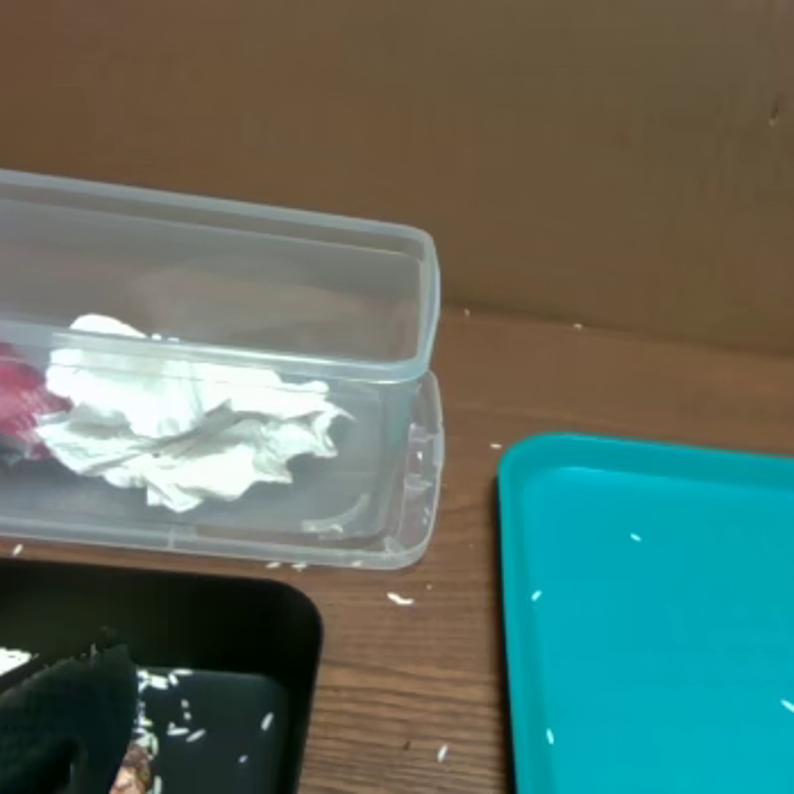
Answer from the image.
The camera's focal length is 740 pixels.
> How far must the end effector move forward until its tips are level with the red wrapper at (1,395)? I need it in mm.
206 mm
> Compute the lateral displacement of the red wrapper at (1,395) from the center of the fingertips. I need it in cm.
Left: 20.4 cm
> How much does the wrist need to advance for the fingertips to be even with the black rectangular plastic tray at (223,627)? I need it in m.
0.135 m
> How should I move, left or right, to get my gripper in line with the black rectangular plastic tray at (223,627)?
Left
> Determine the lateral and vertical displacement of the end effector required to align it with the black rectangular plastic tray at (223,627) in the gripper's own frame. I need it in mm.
Left: 97 mm / down: 116 mm
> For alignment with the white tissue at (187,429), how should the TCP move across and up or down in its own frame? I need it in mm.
Left: 131 mm / down: 75 mm
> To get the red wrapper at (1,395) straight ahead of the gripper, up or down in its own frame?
Down
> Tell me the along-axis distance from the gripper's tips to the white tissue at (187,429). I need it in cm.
21.1 cm
